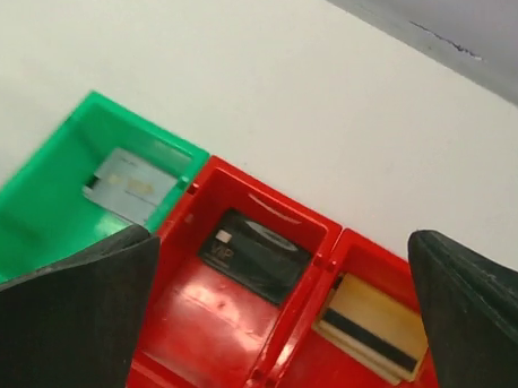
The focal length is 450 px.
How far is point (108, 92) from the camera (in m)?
0.461
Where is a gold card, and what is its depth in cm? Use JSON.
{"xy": [374, 326], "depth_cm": 37.4}
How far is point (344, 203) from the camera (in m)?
0.431
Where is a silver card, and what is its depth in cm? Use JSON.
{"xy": [132, 184], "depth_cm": 41.0}
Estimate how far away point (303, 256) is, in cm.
39.5
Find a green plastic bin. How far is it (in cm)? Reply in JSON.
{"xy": [27, 209], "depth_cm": 35.3}
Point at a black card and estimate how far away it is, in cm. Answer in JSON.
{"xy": [259, 255], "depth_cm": 39.3}
